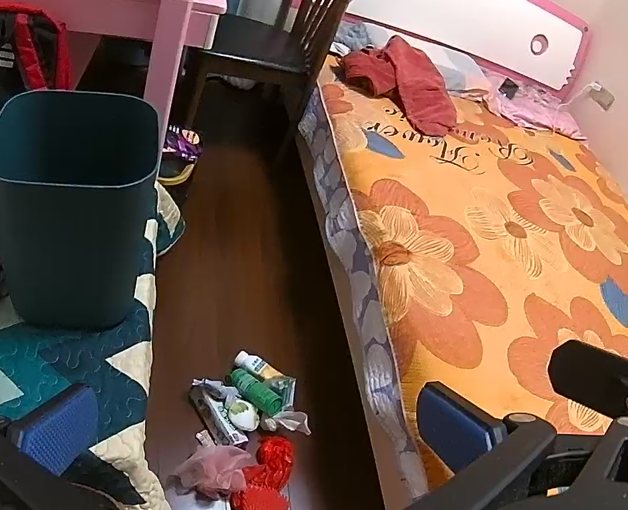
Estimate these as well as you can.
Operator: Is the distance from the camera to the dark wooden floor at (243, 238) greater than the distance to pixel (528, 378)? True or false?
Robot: true
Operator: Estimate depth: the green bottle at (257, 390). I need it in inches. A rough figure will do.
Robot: Somewhere near 42 in.
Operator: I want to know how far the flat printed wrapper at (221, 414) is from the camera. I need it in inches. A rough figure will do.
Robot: The flat printed wrapper at (221, 414) sits about 40 in away.
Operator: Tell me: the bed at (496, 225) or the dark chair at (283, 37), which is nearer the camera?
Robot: Should be the bed.
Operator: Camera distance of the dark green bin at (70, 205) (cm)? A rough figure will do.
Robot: Around 50 cm.
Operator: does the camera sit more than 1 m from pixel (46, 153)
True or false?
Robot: false
